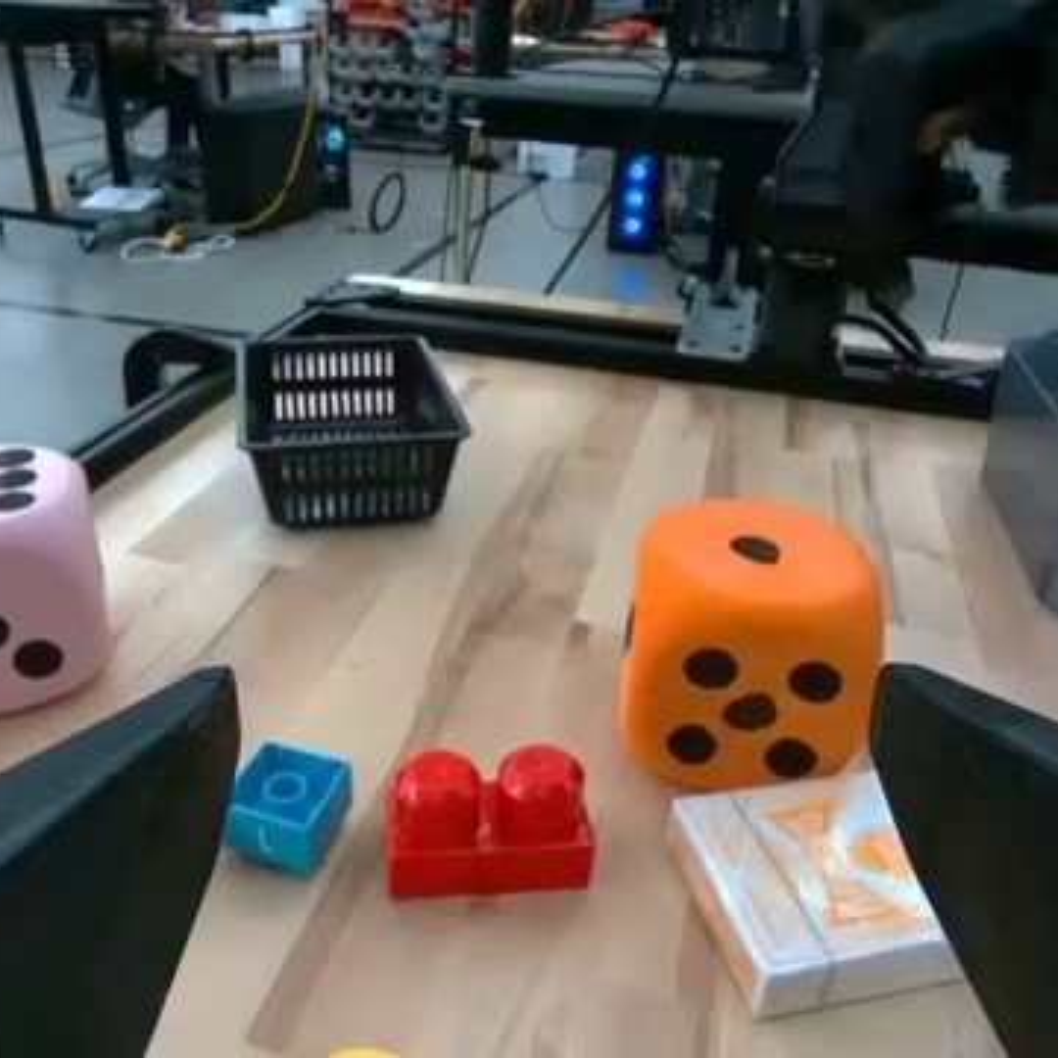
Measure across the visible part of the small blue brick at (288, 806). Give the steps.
Real size ≈ 3.7 cm
Edge pixels: (271, 862), (306, 749)
Apparent size = sqrt((306 - 271)^2 + (862 - 749)^2) = 118 px
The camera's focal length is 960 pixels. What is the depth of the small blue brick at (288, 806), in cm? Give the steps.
Distance = focal length * real size / apparent size = 960 * 3.7 / 118 = 30.1 cm
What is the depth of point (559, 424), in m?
0.61
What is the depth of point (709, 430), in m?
0.61
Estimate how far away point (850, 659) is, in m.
0.30
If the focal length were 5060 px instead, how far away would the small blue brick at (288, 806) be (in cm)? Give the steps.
Distance = focal length * real size / apparent size = 5060 * 3.7 / 118 = 158.7 cm
